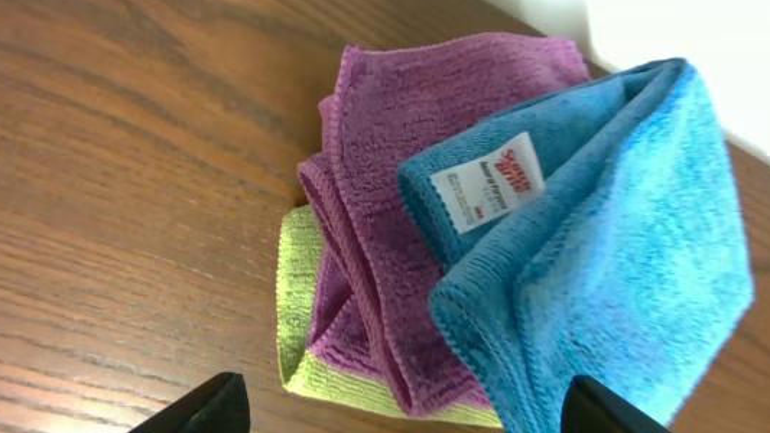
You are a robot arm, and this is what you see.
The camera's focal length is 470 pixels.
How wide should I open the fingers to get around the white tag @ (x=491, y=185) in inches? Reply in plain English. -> The white tag @ (x=491, y=185): about 0.8 in.
